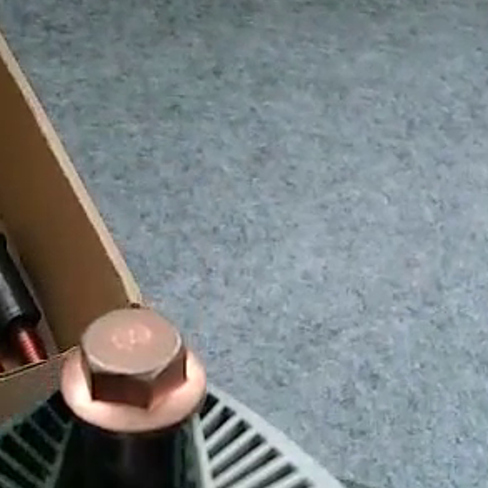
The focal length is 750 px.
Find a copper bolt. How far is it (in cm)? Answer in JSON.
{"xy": [132, 378], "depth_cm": 10.7}
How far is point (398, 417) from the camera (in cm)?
31.3
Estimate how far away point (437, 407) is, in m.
0.320
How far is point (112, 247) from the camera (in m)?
0.230
